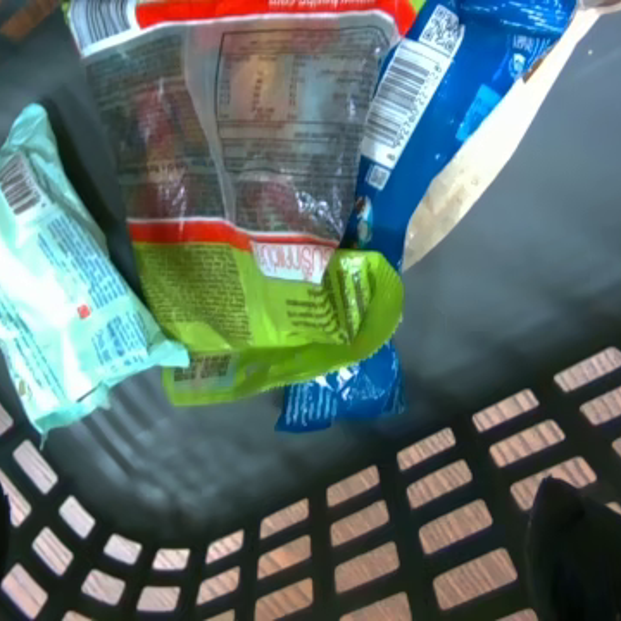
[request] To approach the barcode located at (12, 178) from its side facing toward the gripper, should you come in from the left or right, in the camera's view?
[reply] Right
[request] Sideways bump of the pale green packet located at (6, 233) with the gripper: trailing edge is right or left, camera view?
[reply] Right
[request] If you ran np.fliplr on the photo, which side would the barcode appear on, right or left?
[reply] Right
